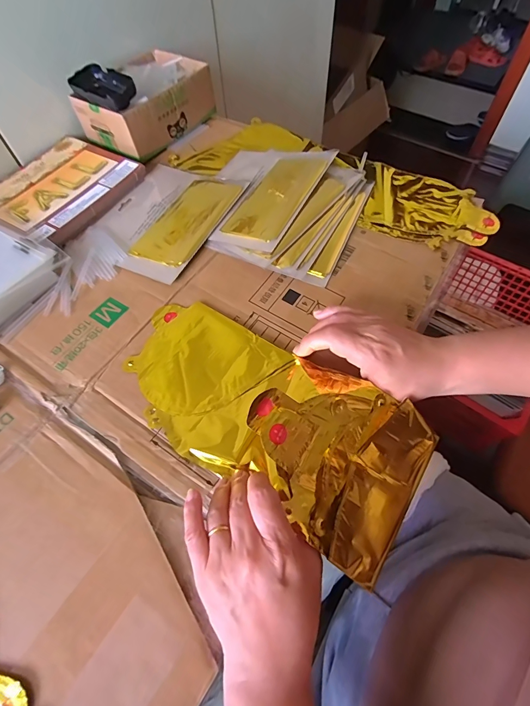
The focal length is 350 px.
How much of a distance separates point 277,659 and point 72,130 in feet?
2.416

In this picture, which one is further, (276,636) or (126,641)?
(126,641)

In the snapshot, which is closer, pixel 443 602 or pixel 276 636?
pixel 276 636

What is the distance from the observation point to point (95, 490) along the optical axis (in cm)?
30.6

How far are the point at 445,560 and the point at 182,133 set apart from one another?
2.243ft

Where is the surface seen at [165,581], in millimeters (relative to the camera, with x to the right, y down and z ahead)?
(-77, 177, 273)

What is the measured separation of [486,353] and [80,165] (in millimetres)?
587

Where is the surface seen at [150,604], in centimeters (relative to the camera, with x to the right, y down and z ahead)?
(-8.6, 18.9, 26.5)

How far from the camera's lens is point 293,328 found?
384 millimetres

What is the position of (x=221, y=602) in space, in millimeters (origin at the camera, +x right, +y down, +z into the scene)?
(-28, 160, 226)

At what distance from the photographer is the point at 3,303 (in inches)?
15.47

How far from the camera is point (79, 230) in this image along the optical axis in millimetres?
470

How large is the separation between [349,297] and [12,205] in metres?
0.472

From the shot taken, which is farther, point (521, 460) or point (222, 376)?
point (521, 460)

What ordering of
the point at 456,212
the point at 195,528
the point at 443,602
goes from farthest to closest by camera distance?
the point at 456,212, the point at 443,602, the point at 195,528

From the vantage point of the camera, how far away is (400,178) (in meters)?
0.500

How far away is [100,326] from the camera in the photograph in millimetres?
394

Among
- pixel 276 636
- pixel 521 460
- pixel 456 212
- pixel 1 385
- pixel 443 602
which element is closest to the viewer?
pixel 276 636

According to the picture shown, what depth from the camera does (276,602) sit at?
218mm

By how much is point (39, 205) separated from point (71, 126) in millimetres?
198

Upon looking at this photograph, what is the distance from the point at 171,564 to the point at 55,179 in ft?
1.741

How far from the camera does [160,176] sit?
20.88 inches

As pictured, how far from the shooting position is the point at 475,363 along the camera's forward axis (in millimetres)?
306
